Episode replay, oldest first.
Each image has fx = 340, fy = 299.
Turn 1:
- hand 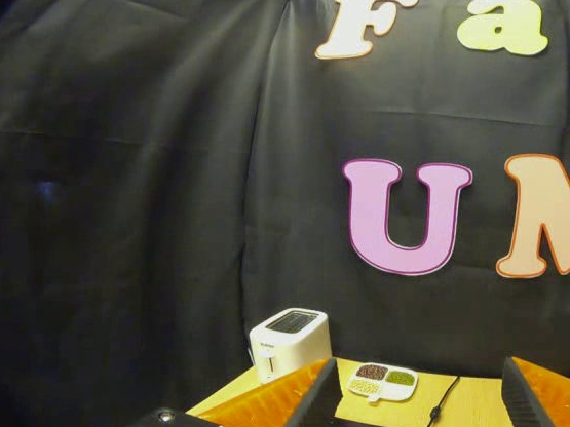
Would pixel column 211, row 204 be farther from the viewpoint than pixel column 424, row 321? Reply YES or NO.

YES

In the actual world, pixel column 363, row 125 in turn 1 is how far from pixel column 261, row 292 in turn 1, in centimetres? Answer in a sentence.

The distance of pixel column 363, row 125 in turn 1 from pixel column 261, row 292 in turn 1 is about 57.5 centimeters.

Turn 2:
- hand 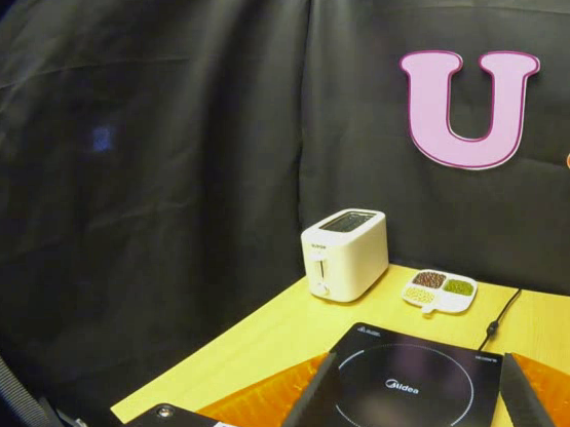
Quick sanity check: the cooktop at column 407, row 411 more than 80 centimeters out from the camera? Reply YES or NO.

NO

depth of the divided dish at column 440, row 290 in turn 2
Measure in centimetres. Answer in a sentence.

The image puts the divided dish at column 440, row 290 in turn 2 at a depth of 63.0 centimeters.

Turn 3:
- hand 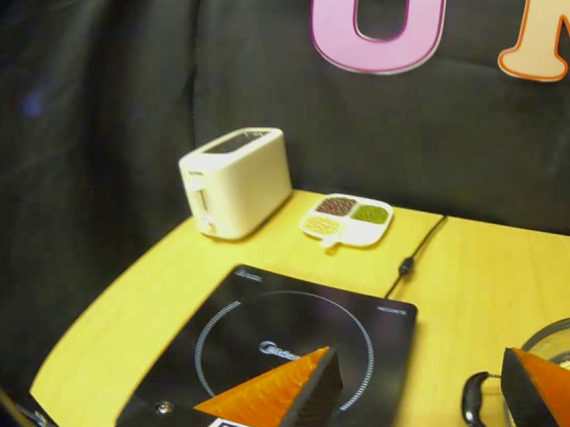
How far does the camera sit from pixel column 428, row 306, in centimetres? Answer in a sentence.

In this image, the depth of pixel column 428, row 306 is roughly 41.3 centimeters.

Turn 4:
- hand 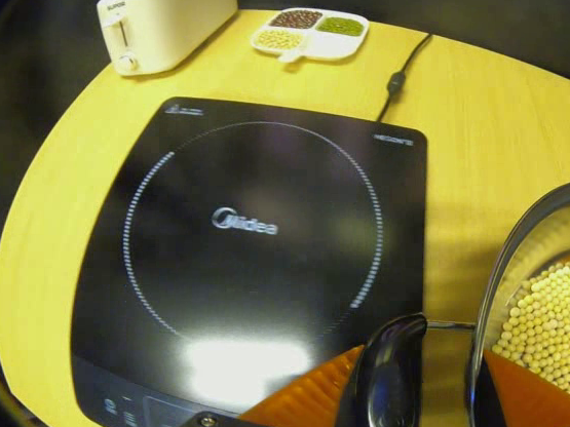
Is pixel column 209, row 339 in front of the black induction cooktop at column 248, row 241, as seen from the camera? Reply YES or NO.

YES

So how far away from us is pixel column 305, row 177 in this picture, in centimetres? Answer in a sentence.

The scene depth at pixel column 305, row 177 is 24.8 centimeters.

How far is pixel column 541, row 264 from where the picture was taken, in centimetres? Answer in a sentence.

Pixel column 541, row 264 lies at roughly 16.0 centimeters from the camera.

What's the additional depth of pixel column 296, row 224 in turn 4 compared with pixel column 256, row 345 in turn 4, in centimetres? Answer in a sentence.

Subtracting the depth of pixel column 256, row 345 in turn 4 from that of pixel column 296, row 224 in turn 4 gives 3.9 centimeters.

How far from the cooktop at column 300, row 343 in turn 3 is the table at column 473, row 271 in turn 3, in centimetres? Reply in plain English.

Straight-line distance, the table at column 473, row 271 in turn 3 to the cooktop at column 300, row 343 in turn 3: 31.8 centimeters.

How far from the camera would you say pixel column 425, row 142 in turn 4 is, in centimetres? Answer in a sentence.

Along the camera's viewing axis, pixel column 425, row 142 in turn 4 is 26.7 centimeters out.

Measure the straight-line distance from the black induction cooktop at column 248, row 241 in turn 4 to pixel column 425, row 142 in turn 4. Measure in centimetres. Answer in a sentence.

Measured point to point, the black induction cooktop at column 248, row 241 in turn 4 and pixel column 425, row 142 in turn 4 are 18.2 centimeters apart.

